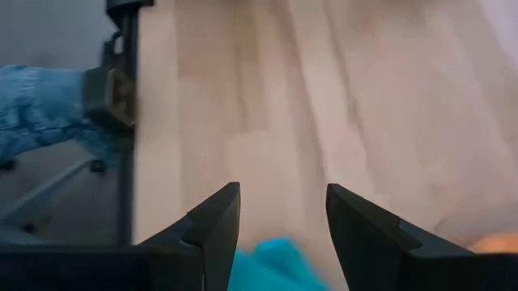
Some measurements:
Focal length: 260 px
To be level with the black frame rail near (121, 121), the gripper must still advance 145 mm.
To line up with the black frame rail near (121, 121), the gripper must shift left.
